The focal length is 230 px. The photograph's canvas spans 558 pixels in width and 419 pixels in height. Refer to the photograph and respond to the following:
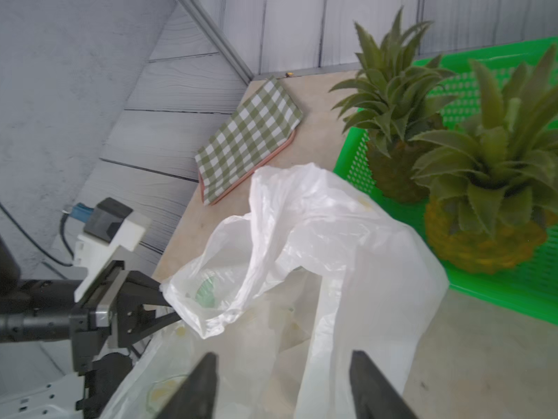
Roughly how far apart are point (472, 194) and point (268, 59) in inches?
25.83

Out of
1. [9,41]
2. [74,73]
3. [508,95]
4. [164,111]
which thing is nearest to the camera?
[508,95]

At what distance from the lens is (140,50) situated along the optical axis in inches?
23.08

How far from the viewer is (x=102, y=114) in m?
0.564

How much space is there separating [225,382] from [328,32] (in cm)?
60.8

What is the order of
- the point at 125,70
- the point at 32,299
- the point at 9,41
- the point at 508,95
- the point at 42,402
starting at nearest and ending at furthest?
the point at 508,95
the point at 32,299
the point at 42,402
the point at 9,41
the point at 125,70

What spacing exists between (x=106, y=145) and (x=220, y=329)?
0.593 metres

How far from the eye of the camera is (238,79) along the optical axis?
0.761 meters

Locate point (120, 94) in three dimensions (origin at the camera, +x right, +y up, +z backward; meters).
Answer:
(-0.371, 0.250, -0.578)

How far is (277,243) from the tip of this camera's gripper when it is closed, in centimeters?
6.8

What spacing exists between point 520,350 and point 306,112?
1.650 ft

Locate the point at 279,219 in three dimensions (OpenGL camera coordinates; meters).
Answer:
(0.001, -0.007, -0.148)

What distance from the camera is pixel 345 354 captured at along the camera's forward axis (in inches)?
4.72

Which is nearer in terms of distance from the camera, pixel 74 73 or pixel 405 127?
pixel 405 127

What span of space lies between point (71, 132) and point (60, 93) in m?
0.071

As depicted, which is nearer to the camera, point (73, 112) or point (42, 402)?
point (42, 402)

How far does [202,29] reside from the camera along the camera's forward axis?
25.84 inches

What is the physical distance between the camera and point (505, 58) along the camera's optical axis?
0.263m

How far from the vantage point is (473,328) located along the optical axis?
0.254 meters

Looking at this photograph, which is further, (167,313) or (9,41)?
(9,41)

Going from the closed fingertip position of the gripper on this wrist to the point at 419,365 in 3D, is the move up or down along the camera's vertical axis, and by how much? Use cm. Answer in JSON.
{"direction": "down", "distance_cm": 12.0}

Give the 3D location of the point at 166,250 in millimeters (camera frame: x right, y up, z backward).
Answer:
(-310, -110, -655)

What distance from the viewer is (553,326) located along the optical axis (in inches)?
8.74

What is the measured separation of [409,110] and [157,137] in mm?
624

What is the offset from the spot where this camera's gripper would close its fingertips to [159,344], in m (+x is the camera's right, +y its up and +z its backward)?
(-0.131, -0.079, -0.156)

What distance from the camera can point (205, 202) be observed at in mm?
605

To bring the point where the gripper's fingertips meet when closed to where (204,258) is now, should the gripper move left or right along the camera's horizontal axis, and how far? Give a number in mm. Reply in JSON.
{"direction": "left", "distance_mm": 67}
